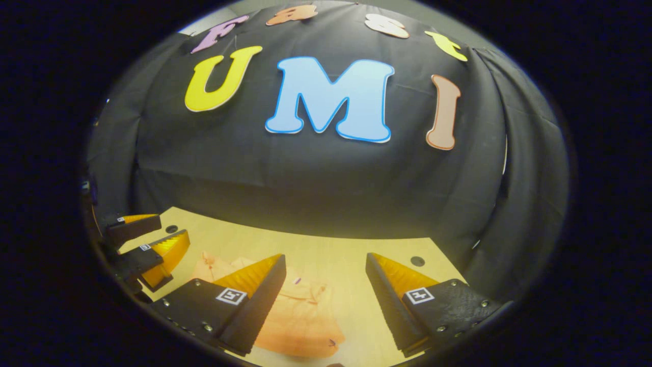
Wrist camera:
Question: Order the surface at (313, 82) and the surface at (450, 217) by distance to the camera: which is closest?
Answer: In the depth comparison of the surface at (313, 82) and the surface at (450, 217), the closer one is the surface at (313, 82).

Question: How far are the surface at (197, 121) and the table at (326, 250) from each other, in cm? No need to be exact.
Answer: The vector from the surface at (197, 121) to the table at (326, 250) has a length of 64 cm.

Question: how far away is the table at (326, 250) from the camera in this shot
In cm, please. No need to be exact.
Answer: Along the camera's viewing axis, the table at (326, 250) is 44 cm out.

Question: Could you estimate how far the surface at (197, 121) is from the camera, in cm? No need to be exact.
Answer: The camera sees the surface at (197, 121) at a depth of 37 cm.

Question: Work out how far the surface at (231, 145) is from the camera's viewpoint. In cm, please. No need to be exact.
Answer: The distance between the lens and the surface at (231, 145) is 41 cm.

